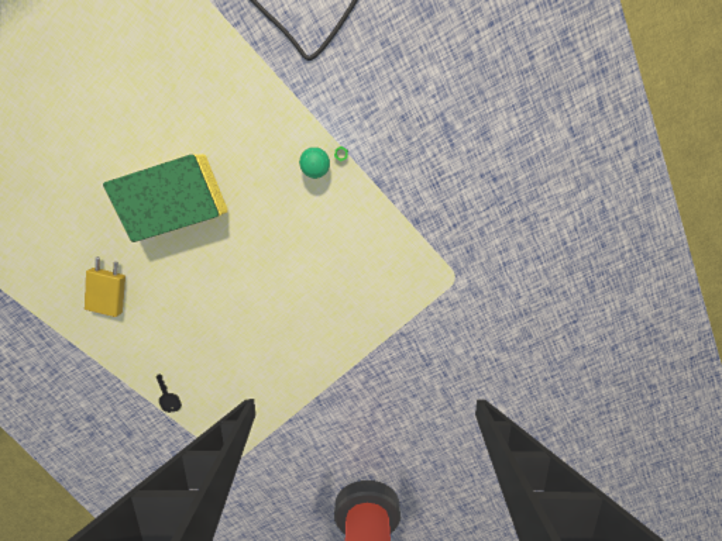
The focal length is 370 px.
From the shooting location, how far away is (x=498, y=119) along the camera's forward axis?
361 millimetres

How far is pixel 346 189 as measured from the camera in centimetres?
38.2

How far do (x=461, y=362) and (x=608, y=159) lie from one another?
0.265 metres

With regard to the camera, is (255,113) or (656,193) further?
(656,193)

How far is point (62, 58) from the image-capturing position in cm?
34.5

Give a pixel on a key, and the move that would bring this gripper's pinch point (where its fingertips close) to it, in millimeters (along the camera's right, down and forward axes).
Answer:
[167,398], offset (-240, 112, 335)

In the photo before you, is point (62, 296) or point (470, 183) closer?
point (470, 183)

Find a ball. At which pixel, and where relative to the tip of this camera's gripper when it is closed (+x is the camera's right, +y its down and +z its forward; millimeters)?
[315,162], offset (-44, -145, 222)

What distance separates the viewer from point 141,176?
348mm

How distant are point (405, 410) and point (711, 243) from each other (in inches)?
56.73

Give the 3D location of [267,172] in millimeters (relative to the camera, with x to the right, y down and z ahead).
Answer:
(-95, -99, 377)

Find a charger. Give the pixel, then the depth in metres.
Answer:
(105, 290), 0.403 metres

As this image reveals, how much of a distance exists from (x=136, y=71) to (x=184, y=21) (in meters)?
0.065

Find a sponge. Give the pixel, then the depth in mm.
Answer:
[167,196], 353 mm

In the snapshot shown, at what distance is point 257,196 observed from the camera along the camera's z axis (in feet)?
1.261

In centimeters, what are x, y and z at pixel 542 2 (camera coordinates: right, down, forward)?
(16.1, -23.9, 33.1)

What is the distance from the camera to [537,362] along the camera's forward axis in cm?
44.5

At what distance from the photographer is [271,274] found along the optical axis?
411 mm

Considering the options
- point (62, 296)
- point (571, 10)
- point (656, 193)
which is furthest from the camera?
point (62, 296)

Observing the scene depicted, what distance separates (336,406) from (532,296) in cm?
26.8

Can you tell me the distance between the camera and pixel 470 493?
1.673ft
